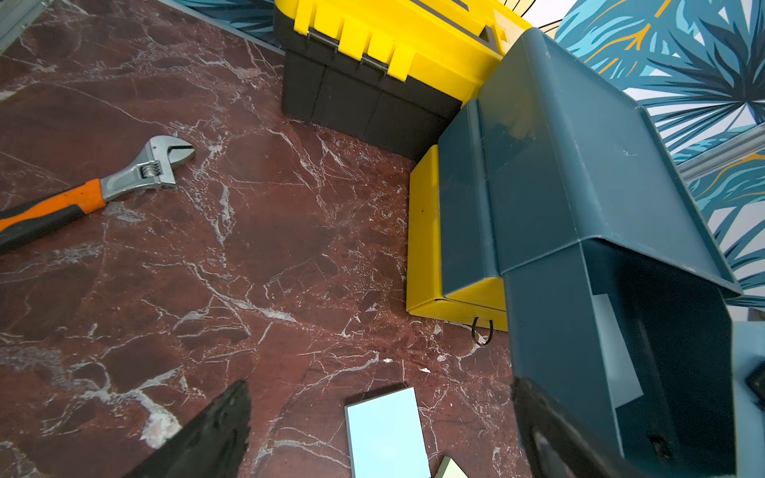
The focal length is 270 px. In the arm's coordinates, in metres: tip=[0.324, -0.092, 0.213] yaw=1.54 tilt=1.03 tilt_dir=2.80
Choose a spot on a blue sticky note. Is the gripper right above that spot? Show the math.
Blue sticky note: at (386, 443)
Where the gripper would land: (286, 388)
Offset right in the picture ≈ 0.100 m
Offset up in the picture ≈ -0.045 m
Picture right, in the arm's axes = (cos(yaw), sin(yaw)) = (cos(1.54), sin(1.54)) = (0.031, 1.000)
Picture up, in the arm's axes = (-sin(yaw), cos(yaw)) = (-1.000, 0.031)
Move = offset right × picture right + offset up × picture up = 0.100 × (0.031, 1.000) + (-0.045) × (-1.000, 0.031) = (0.048, 0.099) m
New position = tip + move = (0.324, -0.092) + (0.048, 0.099) = (0.372, 0.007) m
Distance to move = √(0.048² + 0.099²) = 0.110 m
Lined up (within 0.02 m)? 0.110 ≥ 0.02, so no
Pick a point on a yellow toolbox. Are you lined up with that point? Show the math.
Yellow toolbox: at (458, 307)
Where the gripper would land: (286, 388)
Offset right in the picture ≈ 0.161 m
Offset up in the picture ≈ 0.075 m
Picture right, in the arm's axes = (cos(yaw), sin(yaw)) = (cos(1.54), sin(1.54)) = (0.031, 1.000)
Picture up, in the arm's axes = (-sin(yaw), cos(yaw)) = (-1.000, 0.031)
Move = offset right × picture right + offset up × picture up = 0.161 × (0.031, 1.000) + 0.075 × (-1.000, 0.031) = (-0.070, 0.163) m
New position = tip + move = (0.324, -0.092) + (-0.070, 0.163) = (0.254, 0.071) m
Distance to move = √((-0.070)² + 0.163²) = 0.177 m
Lined up (within 0.02 m)? 0.177 ≥ 0.02, so no
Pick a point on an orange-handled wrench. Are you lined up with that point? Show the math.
Orange-handled wrench: at (65, 201)
Where the gripper would land: (286, 388)
Offset right in the picture ≈ -0.205 m
Offset up in the picture ≈ 0.132 m
Picture right, in the arm's axes = (cos(yaw), sin(yaw)) = (cos(1.54), sin(1.54)) = (0.031, 1.000)
Picture up, in the arm's axes = (-sin(yaw), cos(yaw)) = (-1.000, 0.031)
Move = offset right × picture right + offset up × picture up = -0.205 × (0.031, 1.000) + 0.132 × (-1.000, 0.031) = (-0.138, -0.201) m
New position = tip + move = (0.324, -0.092) + (-0.138, -0.201) = (0.186, -0.293) m
Distance to move = √((-0.138)² + (-0.201)²) = 0.244 m
Lined up (within 0.02 m)? 0.244 ≥ 0.02, so no
